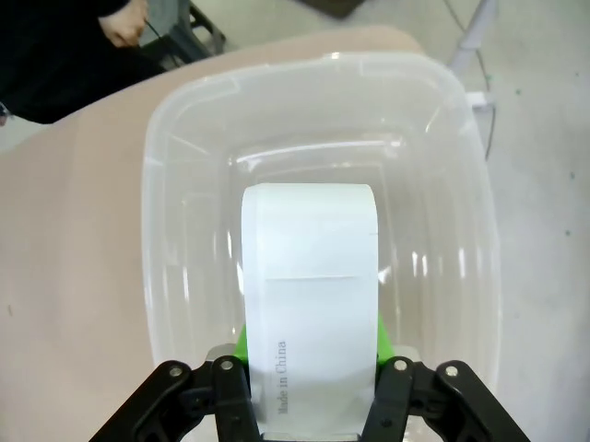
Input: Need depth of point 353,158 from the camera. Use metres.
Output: 0.282 metres
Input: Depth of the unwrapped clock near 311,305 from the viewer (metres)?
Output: 0.102 metres
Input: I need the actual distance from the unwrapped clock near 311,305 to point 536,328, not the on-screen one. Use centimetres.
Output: 132.2 centimetres
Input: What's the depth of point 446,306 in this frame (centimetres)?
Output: 25.2 centimetres
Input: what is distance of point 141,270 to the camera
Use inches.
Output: 12.2 inches
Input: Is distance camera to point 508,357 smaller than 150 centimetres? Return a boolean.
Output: True
